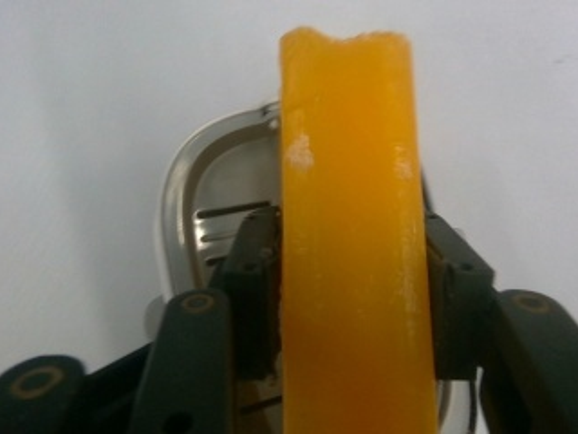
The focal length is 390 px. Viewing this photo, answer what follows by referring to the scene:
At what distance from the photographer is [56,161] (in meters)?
0.176

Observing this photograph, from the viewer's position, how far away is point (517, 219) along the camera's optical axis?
174 millimetres

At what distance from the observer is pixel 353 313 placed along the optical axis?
7.5cm

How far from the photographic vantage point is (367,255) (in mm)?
76

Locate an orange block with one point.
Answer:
(345, 163)

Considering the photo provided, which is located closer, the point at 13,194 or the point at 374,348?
the point at 374,348

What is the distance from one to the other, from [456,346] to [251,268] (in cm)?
4.3

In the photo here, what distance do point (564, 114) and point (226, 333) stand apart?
194mm

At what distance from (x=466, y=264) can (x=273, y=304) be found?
39 mm

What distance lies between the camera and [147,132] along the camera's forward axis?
17.7 centimetres

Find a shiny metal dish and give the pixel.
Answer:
(195,194)

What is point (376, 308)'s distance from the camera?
0.074m

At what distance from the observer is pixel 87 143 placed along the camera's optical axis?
0.580 ft

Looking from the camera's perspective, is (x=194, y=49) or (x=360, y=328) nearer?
(x=360, y=328)

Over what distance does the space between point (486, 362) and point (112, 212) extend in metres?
0.155

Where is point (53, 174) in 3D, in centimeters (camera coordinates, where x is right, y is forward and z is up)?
(-10.3, 17.5, 1.9)

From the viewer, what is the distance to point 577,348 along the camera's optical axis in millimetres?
57

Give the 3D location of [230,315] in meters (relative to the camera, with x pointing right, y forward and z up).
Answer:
(-0.010, 0.069, -0.017)
